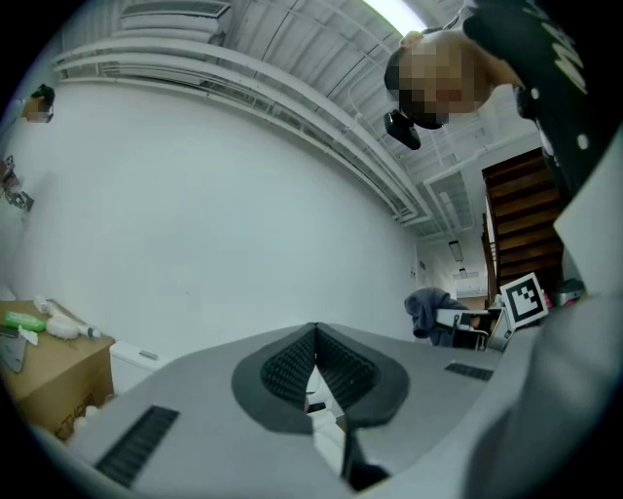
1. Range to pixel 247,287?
79.3 cm.
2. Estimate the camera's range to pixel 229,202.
81.7 cm.
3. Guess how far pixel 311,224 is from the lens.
111.7 cm.
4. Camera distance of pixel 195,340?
58.1 cm.
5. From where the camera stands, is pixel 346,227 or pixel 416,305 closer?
Pixel 416,305.
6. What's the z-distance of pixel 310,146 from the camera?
128.9 cm.
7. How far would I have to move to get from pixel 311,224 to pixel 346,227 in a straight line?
38.4 cm.
